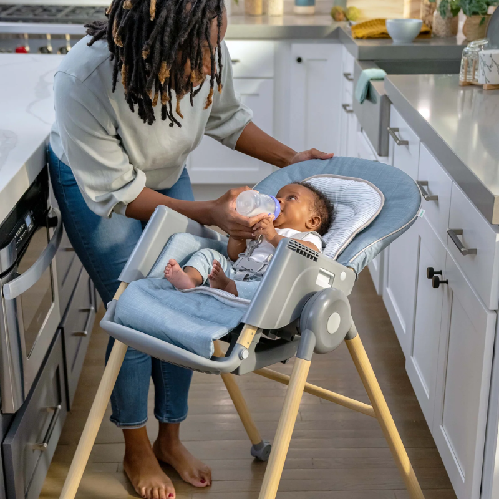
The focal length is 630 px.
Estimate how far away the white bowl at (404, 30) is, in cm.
275.8
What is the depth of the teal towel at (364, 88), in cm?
241.6
